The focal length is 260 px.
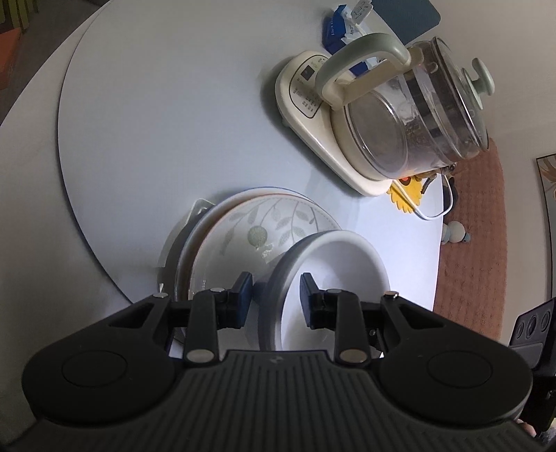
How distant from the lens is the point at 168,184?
0.234m

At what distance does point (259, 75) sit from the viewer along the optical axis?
0.311m

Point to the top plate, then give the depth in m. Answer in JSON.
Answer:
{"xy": [263, 222], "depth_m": 0.247}

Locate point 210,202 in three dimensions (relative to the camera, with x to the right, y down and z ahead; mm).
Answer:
(-66, -17, 254)

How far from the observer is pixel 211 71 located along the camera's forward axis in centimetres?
27.4

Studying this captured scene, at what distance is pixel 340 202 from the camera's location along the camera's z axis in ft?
1.158

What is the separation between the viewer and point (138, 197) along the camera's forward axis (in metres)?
0.217

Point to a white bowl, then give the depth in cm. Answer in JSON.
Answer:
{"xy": [330, 267], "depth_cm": 19.6}

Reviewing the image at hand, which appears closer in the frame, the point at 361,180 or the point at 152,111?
the point at 152,111

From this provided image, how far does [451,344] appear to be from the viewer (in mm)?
56

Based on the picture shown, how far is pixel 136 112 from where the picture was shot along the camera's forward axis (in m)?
0.221

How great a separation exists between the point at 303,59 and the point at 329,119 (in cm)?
9.8

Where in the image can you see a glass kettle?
(417, 115)

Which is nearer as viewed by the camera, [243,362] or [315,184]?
[243,362]

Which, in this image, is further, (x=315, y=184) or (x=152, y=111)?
(x=315, y=184)

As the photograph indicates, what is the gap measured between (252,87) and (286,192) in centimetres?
15.9

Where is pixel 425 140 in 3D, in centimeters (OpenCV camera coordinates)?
(15.9, -8.4, 23.6)

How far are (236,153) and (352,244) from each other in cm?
16.4

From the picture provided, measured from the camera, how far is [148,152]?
226 millimetres

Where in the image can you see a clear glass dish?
(201,205)

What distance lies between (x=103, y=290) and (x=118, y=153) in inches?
5.18
